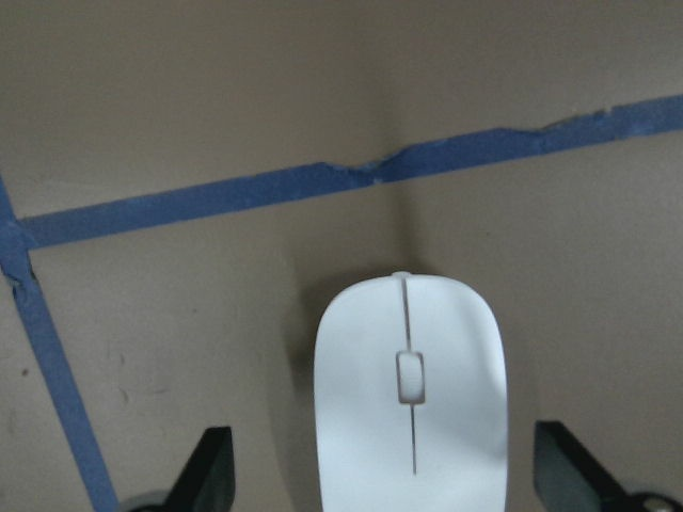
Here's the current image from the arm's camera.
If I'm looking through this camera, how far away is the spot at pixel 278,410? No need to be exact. 0.17 m
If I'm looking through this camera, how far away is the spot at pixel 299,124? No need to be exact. 0.15 m
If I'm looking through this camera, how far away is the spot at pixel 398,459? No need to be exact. 0.15 m
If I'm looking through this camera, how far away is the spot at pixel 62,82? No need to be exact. 0.14 m
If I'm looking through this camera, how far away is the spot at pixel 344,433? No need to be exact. 0.15 m
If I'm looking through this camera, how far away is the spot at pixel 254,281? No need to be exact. 0.16 m
